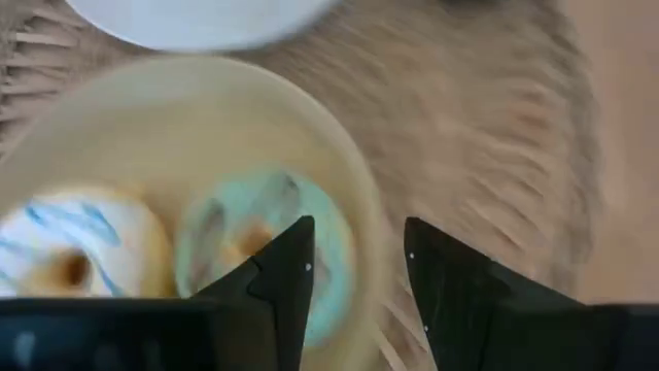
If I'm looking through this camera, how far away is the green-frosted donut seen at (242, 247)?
Roughly 15.2 cm.
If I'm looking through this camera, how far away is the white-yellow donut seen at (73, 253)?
Roughly 15.0 cm.
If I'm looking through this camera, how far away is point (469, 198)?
Roughly 18.7 cm.
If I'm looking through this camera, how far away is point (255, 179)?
Roughly 15.6 cm.
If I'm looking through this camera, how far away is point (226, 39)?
Roughly 18.9 cm.
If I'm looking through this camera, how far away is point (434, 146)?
Roughly 19.2 cm.
